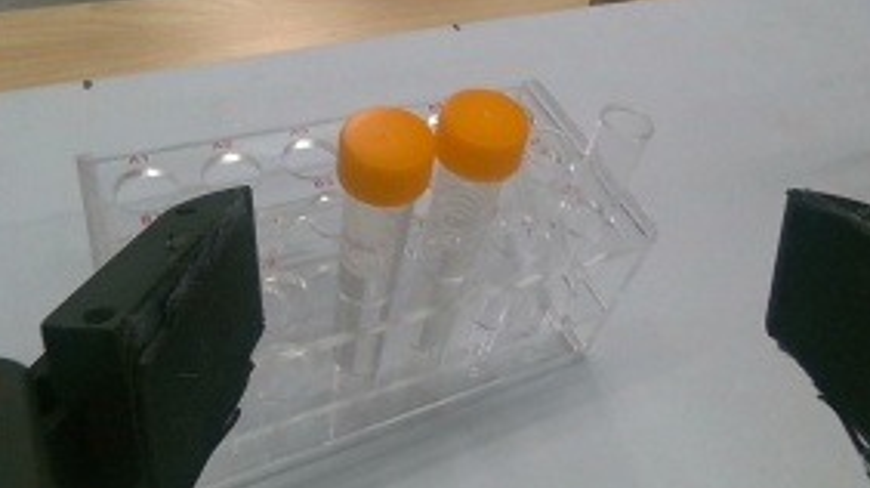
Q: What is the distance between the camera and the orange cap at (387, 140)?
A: 143 mm.
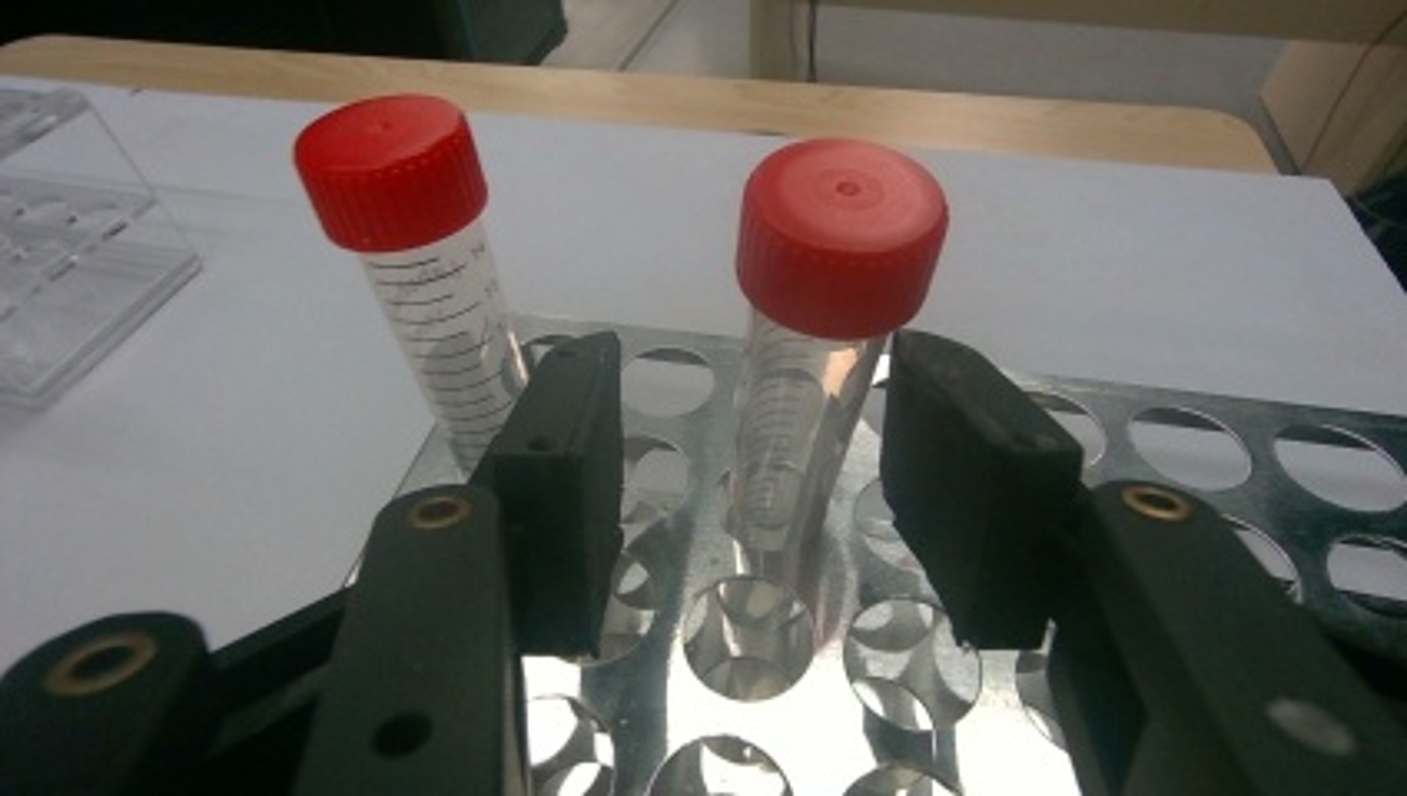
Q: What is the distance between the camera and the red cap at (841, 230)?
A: 69 mm.
